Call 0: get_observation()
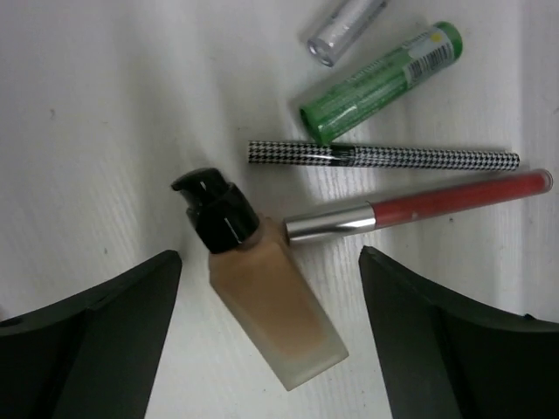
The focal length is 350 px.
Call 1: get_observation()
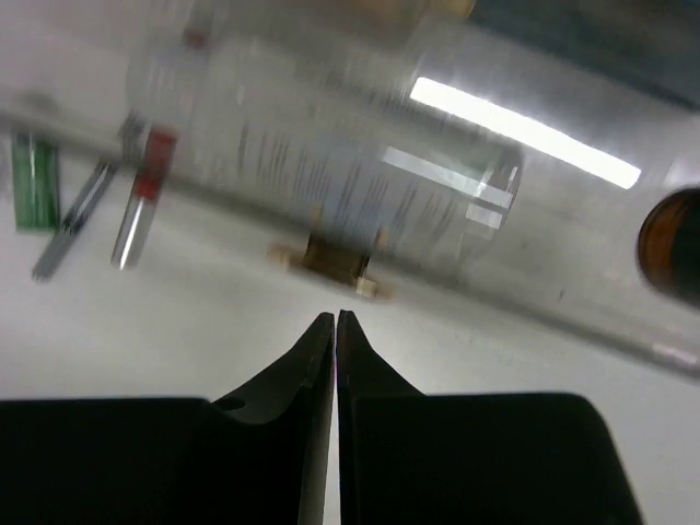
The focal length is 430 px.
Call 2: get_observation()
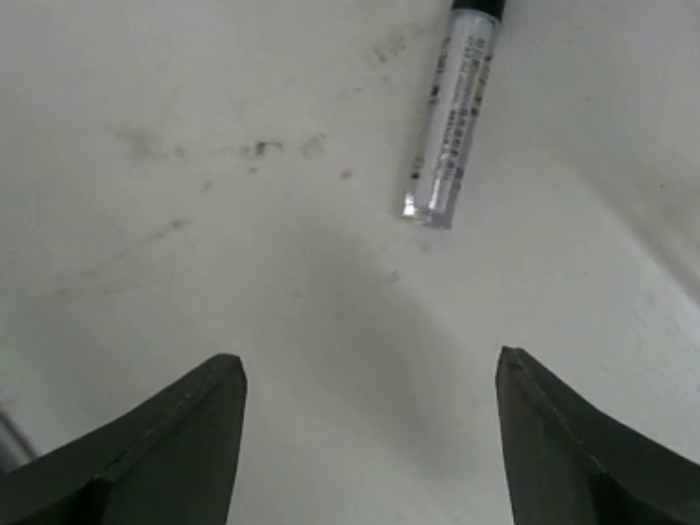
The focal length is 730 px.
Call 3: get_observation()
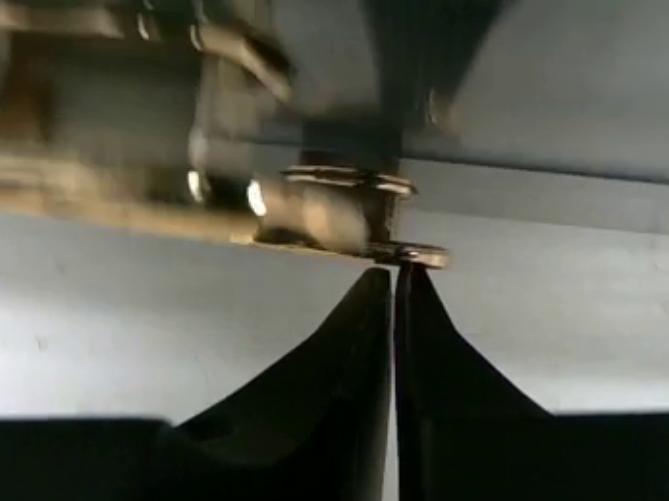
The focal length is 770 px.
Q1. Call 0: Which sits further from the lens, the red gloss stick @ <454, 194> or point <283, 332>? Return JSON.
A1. {"value": "red gloss stick @ <454, 194>"}

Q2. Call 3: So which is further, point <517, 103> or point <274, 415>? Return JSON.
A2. {"value": "point <517, 103>"}

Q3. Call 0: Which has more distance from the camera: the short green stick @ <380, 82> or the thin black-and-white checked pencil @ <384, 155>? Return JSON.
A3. {"value": "thin black-and-white checked pencil"}

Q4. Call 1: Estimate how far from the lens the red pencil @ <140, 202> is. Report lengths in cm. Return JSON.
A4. {"value_cm": 24.3}

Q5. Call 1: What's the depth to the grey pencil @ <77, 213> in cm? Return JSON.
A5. {"value_cm": 24.1}

